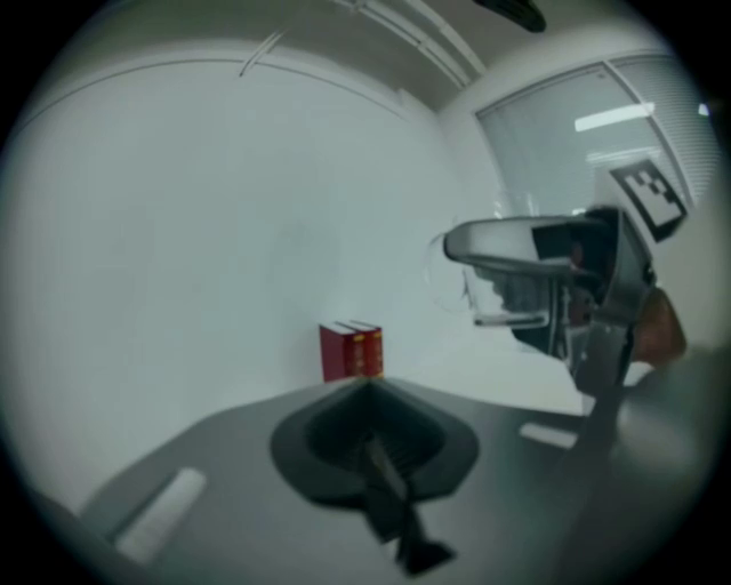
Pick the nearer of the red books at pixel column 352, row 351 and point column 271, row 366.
The red books at pixel column 352, row 351

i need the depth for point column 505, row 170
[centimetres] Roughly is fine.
70 cm

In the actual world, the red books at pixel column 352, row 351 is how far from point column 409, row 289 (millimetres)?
394 mm

